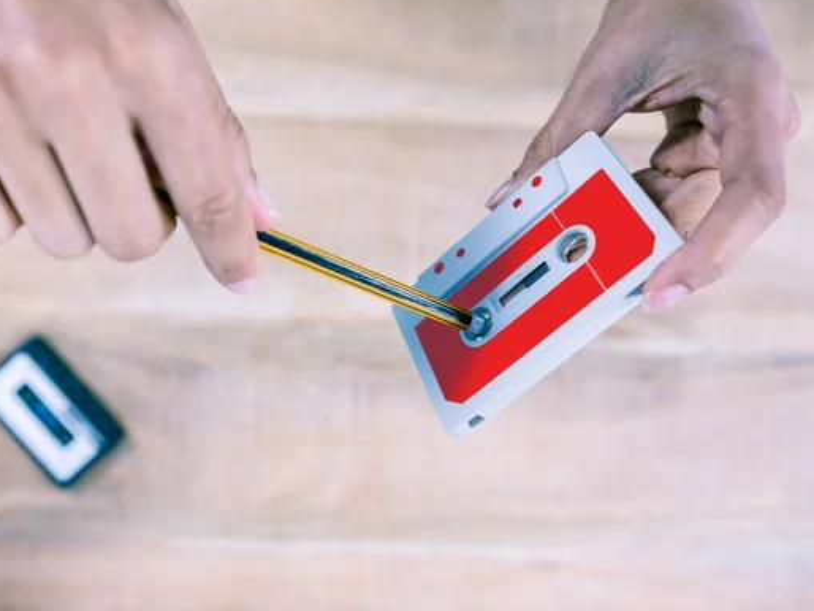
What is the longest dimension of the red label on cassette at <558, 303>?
9 centimetres

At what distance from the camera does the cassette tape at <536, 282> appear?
34 centimetres

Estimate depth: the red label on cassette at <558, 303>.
34 centimetres

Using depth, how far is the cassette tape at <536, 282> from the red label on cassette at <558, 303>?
1 centimetre

